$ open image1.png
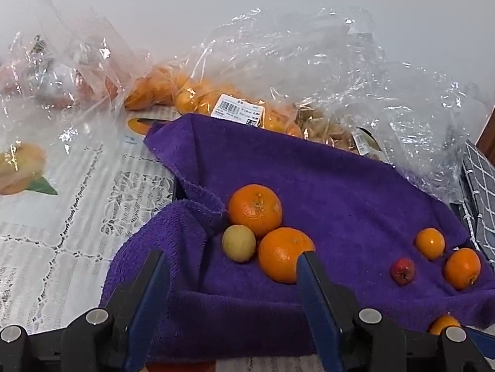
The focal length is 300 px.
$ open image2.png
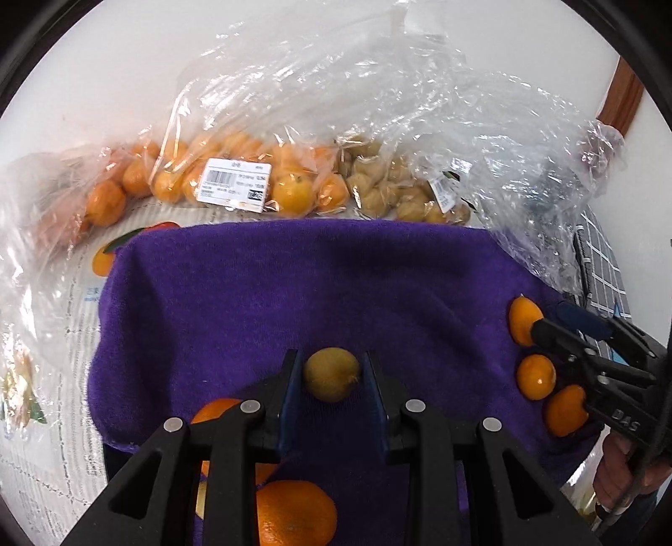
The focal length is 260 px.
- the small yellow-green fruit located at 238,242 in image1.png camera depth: 19.8 centimeters
